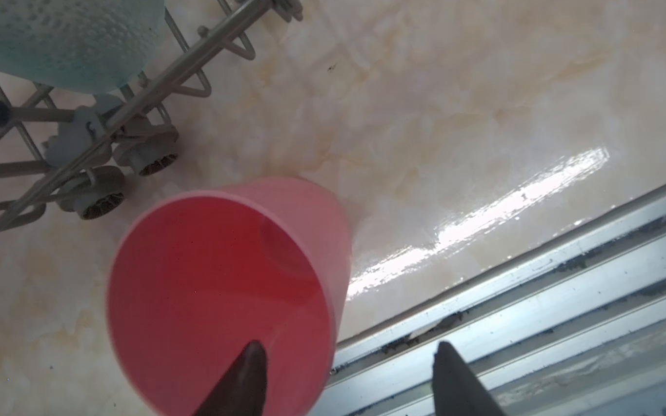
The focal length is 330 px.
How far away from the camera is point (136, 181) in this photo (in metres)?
0.225

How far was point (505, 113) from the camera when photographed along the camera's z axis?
17.2 cm

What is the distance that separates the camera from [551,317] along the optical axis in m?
0.191

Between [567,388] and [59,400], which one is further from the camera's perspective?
[59,400]

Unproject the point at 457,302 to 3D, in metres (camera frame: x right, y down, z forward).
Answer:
(0.075, 0.052, 0.199)

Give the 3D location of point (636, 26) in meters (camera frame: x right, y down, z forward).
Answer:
(0.154, -0.086, 0.151)

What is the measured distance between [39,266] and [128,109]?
0.652 feet

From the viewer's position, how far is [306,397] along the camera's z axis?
11.6 centimetres

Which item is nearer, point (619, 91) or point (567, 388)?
point (619, 91)

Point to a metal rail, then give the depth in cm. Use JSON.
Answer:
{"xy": [600, 287], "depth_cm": 18.1}

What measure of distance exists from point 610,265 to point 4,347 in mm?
425

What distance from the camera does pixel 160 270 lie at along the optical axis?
132 mm

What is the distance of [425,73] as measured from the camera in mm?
176

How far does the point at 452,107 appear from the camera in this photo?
177 mm

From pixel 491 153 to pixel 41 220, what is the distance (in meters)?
0.307

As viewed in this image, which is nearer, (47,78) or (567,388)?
(47,78)

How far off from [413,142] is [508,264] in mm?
86

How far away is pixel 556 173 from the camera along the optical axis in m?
0.173
